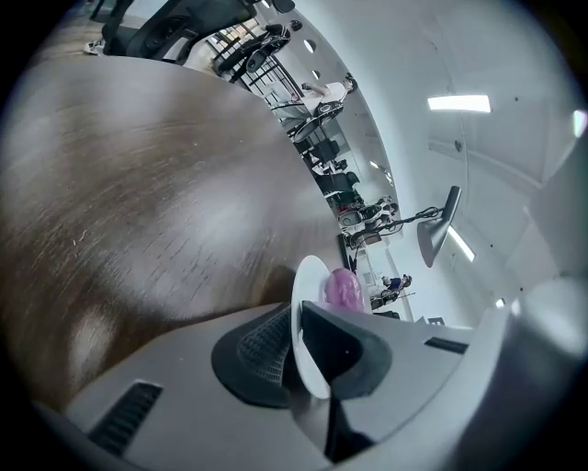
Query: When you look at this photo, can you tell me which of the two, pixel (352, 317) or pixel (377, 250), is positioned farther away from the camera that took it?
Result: pixel (377, 250)
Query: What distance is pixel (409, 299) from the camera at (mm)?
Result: 2994 millimeters
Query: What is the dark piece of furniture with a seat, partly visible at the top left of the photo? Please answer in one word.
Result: Chair
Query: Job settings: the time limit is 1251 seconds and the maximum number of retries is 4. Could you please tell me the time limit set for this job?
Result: 1251 seconds
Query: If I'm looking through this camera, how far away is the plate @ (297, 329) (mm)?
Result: 95 millimeters
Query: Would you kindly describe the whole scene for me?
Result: This is a tilted, fisheye view from a camera on a gripper, whose pale body and black fingers fill the lower part. A white disc-like object and something pink are at the fingers, beside a broad brown surface. Behind them is a bright indoor room with people, dark furniture and lights on a white ceiling.
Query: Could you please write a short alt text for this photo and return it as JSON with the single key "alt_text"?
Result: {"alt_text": "Tilted fisheye view from a gripper camera above a brown wood-look surface, with a bright room in the background"}
